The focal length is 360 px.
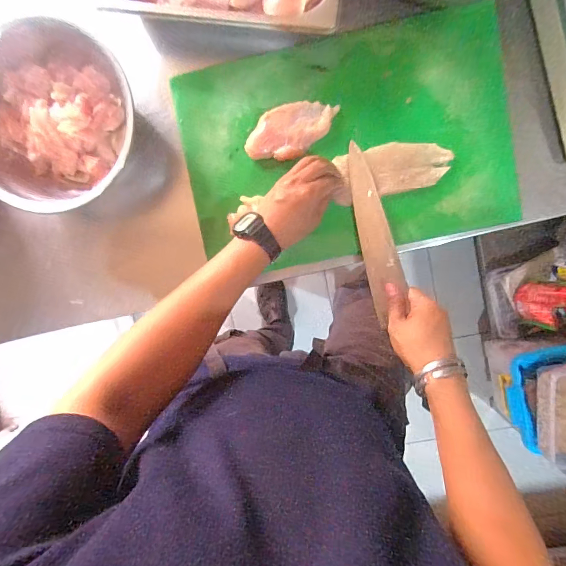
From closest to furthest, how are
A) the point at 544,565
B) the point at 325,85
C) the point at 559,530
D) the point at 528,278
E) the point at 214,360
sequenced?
1. the point at 544,565
2. the point at 325,85
3. the point at 214,360
4. the point at 528,278
5. the point at 559,530

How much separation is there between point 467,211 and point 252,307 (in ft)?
3.237

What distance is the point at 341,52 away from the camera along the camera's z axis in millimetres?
496

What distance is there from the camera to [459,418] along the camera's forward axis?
412mm

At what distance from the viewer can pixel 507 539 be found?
14.16 inches

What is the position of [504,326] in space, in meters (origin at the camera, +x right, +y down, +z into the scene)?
(0.704, 0.139, 1.155)

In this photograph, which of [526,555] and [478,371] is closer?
[526,555]

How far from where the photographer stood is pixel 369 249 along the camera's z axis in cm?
51.3

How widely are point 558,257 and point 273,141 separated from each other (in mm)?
1021

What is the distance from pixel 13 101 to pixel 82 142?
0.369 ft

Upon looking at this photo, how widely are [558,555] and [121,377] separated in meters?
1.692

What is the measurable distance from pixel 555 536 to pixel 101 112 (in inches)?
72.26

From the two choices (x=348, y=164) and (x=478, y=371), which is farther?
(x=478, y=371)

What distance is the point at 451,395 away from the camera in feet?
1.380

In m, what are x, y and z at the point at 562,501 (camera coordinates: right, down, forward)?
(0.968, 0.757, 1.257)

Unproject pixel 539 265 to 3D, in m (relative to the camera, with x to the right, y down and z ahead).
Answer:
(0.787, -0.054, 1.114)

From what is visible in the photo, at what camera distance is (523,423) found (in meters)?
1.032

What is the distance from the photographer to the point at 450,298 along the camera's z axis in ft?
4.375

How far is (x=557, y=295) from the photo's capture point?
0.979m

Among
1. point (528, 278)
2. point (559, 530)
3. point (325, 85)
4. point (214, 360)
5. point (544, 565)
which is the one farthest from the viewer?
point (559, 530)

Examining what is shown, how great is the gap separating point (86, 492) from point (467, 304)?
1.325 metres

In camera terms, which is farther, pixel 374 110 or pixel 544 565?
pixel 374 110

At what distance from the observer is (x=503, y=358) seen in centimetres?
114.8
